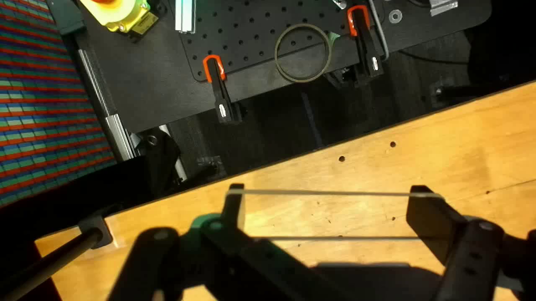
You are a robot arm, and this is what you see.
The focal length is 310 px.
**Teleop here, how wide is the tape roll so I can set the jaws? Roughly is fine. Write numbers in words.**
nine centimetres

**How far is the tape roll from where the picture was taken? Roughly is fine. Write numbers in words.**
fifty centimetres

